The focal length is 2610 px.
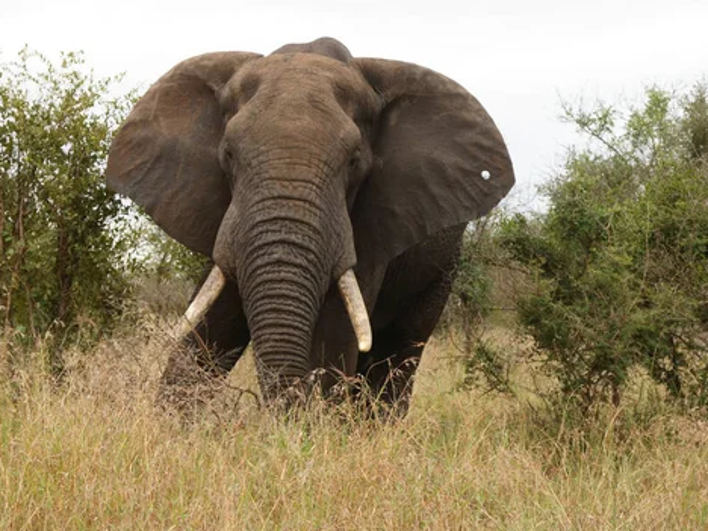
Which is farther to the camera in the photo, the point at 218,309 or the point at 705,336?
the point at 705,336

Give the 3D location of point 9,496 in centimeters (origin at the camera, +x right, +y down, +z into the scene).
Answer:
(-120, 81, 909)

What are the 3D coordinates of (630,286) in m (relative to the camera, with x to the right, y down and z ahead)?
(1.78, 0.14, 16.78)

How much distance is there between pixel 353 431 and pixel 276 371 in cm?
71

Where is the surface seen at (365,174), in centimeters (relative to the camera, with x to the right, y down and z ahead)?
(7, -54, 1549)

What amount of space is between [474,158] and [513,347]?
4.32 ft

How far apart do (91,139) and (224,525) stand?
9.15 m

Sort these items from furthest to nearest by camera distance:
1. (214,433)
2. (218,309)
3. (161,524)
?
(218,309), (214,433), (161,524)

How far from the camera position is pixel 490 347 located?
17385mm

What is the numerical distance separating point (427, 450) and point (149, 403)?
1618 millimetres

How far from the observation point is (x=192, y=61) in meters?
16.3

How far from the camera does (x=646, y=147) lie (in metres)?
49.7

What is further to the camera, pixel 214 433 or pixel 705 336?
pixel 705 336

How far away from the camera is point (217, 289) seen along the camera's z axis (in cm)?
1427

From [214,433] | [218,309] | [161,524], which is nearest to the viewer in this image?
[161,524]

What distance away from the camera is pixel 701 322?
17.4 metres

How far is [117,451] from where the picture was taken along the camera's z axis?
33.8 ft

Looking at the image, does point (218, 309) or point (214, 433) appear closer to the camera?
point (214, 433)

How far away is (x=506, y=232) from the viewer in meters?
17.8

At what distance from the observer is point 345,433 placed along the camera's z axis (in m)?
12.8

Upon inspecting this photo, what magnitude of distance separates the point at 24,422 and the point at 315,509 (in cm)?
158

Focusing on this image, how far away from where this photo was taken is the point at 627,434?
15.6 metres

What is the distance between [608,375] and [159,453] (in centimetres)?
589
